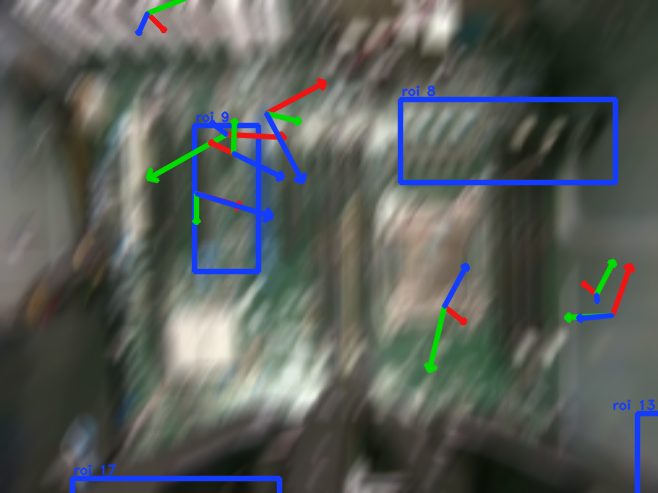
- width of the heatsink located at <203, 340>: 4.4 centimeters.
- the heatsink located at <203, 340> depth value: 27.6 centimeters.
